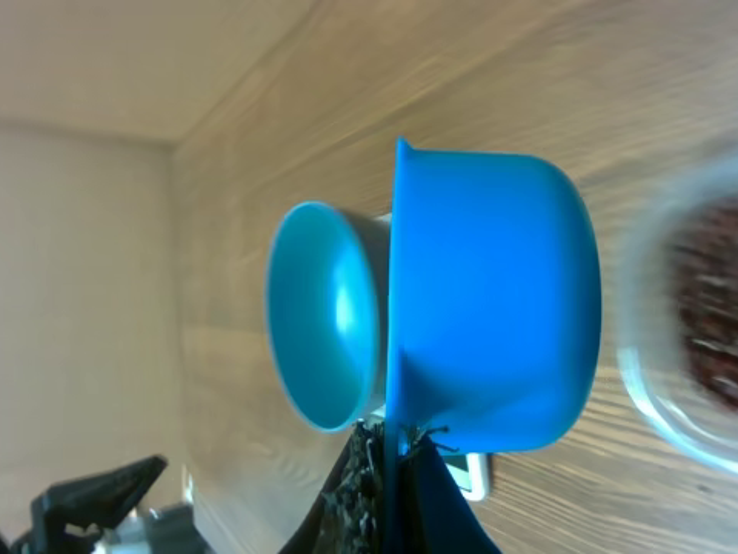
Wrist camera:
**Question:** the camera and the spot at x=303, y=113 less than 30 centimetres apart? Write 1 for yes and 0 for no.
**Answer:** 0

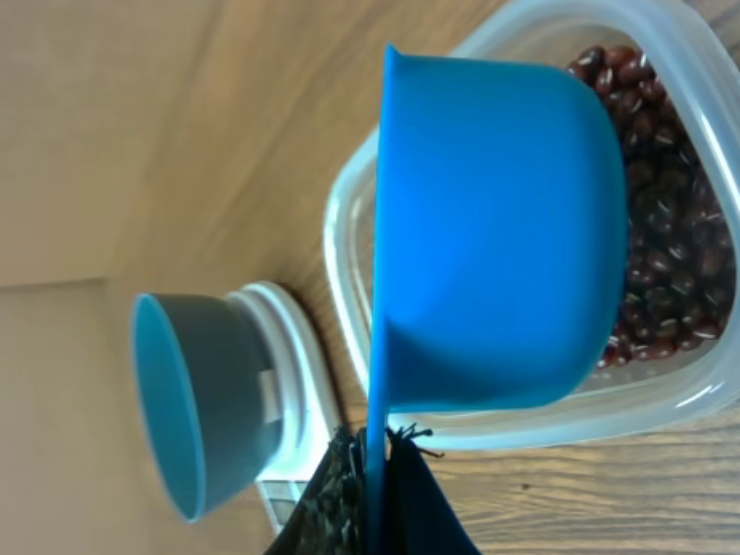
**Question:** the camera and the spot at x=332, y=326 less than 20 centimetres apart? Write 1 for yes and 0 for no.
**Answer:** 0

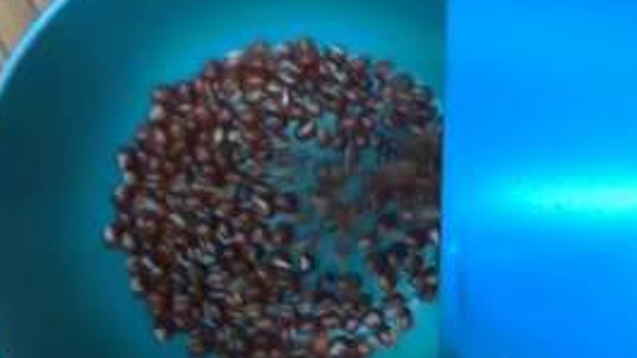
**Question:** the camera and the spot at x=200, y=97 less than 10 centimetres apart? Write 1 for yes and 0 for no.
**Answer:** 0

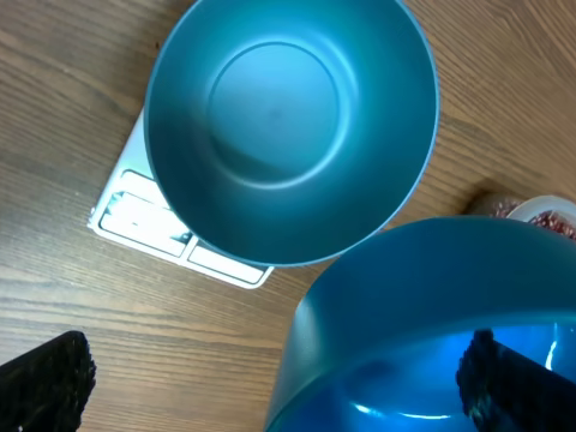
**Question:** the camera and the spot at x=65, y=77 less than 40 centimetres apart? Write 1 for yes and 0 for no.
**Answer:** 1

